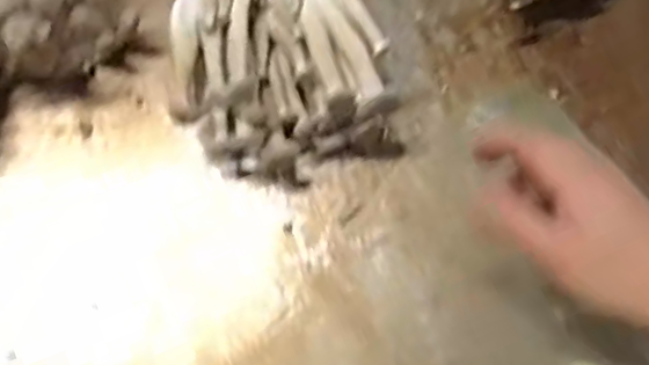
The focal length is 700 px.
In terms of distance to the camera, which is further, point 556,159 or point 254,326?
point 254,326

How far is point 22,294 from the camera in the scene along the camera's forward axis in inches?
19.66

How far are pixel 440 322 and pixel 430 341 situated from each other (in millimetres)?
15

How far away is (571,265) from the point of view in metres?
0.381

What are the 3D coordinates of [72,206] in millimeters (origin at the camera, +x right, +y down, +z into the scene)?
(-193, 19, 521)

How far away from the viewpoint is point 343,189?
523 millimetres

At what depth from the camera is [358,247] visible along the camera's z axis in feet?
1.667

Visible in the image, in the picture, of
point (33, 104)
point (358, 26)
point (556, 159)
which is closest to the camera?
point (556, 159)

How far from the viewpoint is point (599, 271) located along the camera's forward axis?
376 millimetres

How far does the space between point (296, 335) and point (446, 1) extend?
0.950 ft

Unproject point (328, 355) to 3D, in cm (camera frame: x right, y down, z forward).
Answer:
(0.2, 12.0, 48.8)

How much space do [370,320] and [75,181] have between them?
0.246 meters

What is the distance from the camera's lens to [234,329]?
19.37 inches

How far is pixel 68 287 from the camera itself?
1.644 feet

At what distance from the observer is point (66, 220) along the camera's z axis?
0.517 metres

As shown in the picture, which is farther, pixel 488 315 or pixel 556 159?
pixel 488 315

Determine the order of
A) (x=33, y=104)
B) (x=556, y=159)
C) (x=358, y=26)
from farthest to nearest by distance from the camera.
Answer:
1. (x=33, y=104)
2. (x=358, y=26)
3. (x=556, y=159)

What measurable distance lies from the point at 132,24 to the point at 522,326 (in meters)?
0.359

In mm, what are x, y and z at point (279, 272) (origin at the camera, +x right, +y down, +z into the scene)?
(-33, 65, 504)

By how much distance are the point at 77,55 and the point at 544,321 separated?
1.306 ft

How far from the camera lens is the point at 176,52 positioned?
480mm

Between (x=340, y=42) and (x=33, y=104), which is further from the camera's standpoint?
(x=33, y=104)

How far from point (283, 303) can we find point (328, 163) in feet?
0.361
